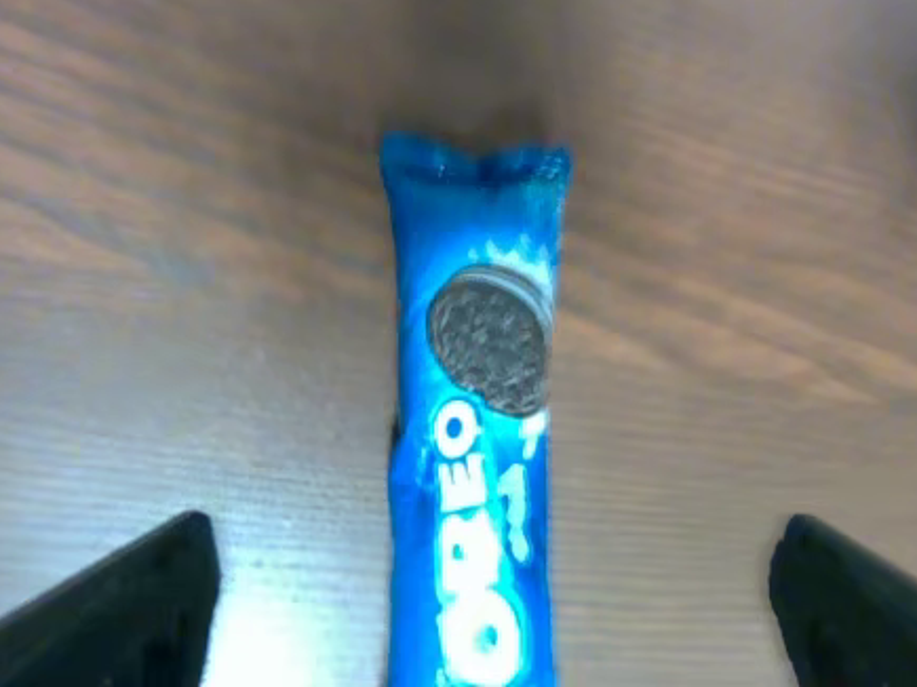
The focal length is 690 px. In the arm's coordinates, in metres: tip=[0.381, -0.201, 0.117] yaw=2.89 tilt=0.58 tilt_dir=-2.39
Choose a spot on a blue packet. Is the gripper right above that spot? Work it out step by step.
Blue packet: pixel (477, 205)
Going straight down, the gripper lands at: (352, 422)
Error right in the picture ≈ 0.031 m
Error up in the picture ≈ 0.067 m
Picture right, in the arm's axes = (cos(yaw), sin(yaw)) = (cos(2.89), sin(2.89)) = (-0.969, 0.249)
Picture up, in the arm's axes = (-sin(yaw), cos(yaw)) = (-0.249, -0.969)
Move = error right · picture right + error up · picture up = 0.031 · (-0.969, 0.249) + 0.067 · (-0.249, -0.969) = (-0.047, -0.057) m
New position = tip + move = (0.381, -0.201) + (-0.047, -0.057) = (0.334, -0.258) m
Length of the move = √((-0.047)² + (-0.057)²) = 0.074 m
Lined up (within 0.02 m)? 0.074 ≥ 0.02, so no
